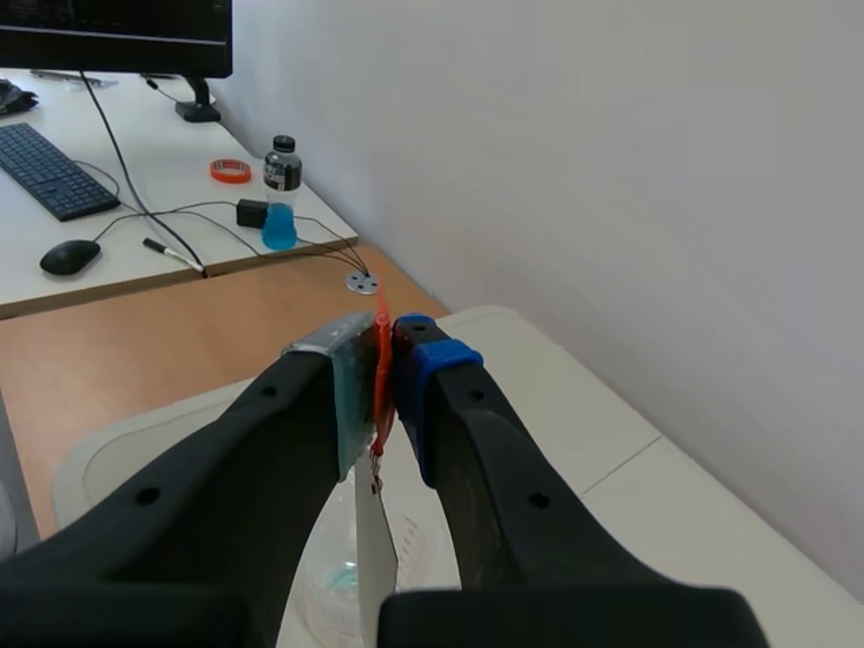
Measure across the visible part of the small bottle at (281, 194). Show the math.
Real size: about 23.2 cm
Opposite edges: (280, 250), (284, 135)
Size in pixels = sqrt((284 - 280)^2 + (250 - 135)^2) = 115 px
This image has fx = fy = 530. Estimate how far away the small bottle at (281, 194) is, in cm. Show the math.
Depth = focal length * real size / size in pixels = 530 * 23.2 / 115 = 106.9 cm
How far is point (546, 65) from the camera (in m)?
0.741
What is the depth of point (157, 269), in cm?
94.4
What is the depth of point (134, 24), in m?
1.132
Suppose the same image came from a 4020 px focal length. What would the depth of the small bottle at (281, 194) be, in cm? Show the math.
Depth = focal length * real size / size in pixels = 4020 * 23.2 / 115 = 811.0 cm
